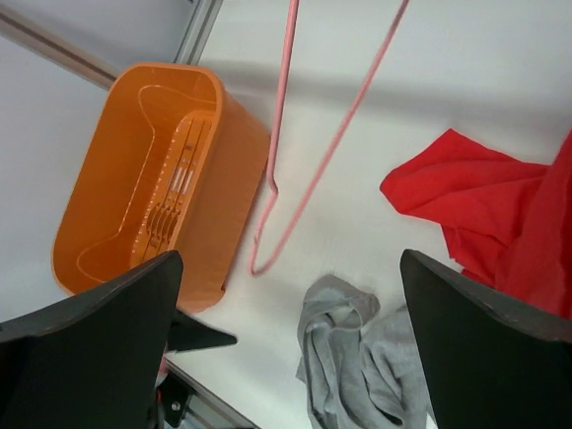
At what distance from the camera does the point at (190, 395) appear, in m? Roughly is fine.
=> Depth: 0.63 metres.
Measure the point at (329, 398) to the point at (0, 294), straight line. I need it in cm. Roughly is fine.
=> Somewhere around 66 centimetres.
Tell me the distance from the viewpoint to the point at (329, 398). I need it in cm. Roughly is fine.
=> Around 49 centimetres.
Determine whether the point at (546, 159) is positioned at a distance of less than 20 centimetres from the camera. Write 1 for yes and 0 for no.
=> 0
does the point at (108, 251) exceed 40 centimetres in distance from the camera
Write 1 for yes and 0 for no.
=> 1
